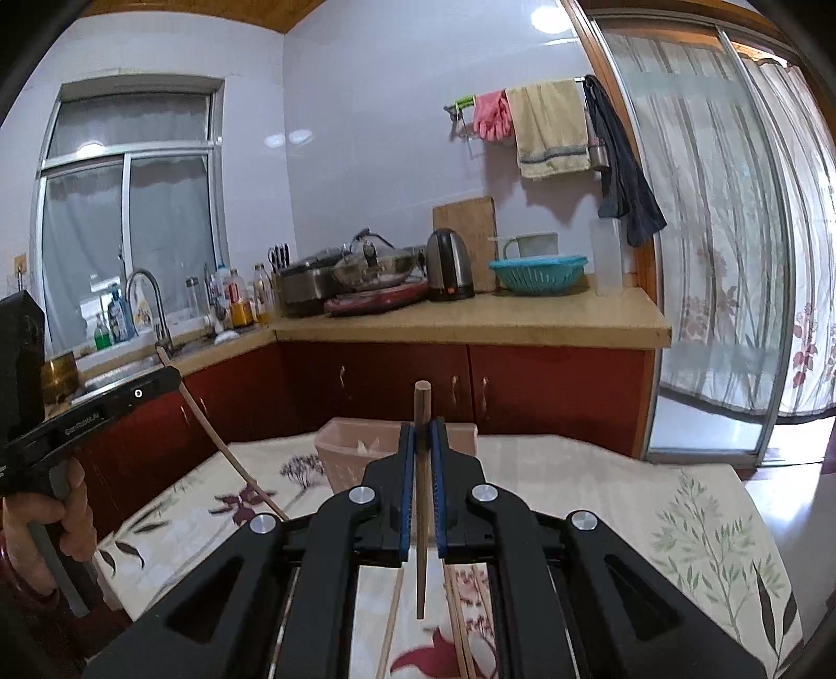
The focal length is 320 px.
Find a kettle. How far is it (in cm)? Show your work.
Position in the image: (448, 260)
Opposite edges: (426, 266), (470, 261)
Apparent size = sqrt((470 - 426)**2 + (266 - 261)**2) = 44 px
True size ~ 13.8 cm
Depth = focal length * true size / apparent size = 320 * 13.8 / 44 = 100.4 cm
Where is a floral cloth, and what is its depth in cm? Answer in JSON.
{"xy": [672, 512], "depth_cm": 28.1}
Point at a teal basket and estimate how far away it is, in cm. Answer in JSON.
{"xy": [523, 274], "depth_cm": 84.2}
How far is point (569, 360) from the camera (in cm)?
55.4
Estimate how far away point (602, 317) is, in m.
0.542
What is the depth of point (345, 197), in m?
1.426
